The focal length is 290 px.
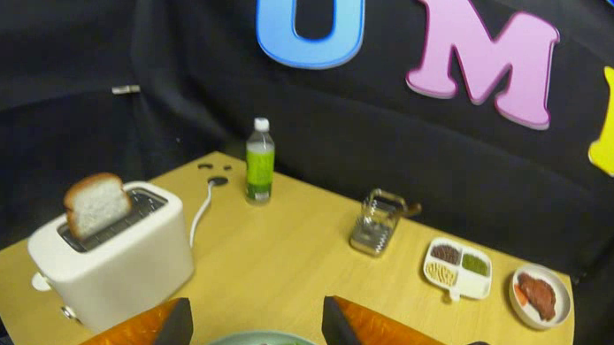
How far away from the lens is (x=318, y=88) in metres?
0.71

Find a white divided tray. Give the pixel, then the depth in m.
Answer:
(456, 270), 0.470 m

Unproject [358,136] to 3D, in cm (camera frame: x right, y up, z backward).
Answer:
(13.0, 10.2, -70.9)

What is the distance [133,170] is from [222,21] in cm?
72.1

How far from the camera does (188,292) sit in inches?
15.37

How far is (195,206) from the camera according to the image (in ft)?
2.02

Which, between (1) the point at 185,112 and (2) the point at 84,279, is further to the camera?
(1) the point at 185,112

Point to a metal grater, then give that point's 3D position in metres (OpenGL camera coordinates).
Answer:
(376, 223), at (0.131, -0.105, -0.520)

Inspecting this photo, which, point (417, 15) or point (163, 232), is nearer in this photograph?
point (163, 232)

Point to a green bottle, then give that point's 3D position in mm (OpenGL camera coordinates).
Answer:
[260, 163], at (-99, 23, -618)

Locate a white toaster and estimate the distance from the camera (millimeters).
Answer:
[113,265], 245 millimeters

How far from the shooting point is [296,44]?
0.67 metres

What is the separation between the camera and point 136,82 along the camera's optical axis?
89.9 centimetres

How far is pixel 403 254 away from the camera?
0.54m

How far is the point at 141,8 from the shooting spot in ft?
2.52

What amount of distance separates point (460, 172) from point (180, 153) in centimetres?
96.0

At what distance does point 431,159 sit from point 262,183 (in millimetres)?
402

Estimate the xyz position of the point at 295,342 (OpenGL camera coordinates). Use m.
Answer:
(-0.005, -0.247, -0.310)

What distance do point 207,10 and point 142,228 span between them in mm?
800

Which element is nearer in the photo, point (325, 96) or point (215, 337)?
point (215, 337)

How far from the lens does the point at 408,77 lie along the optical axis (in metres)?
0.60
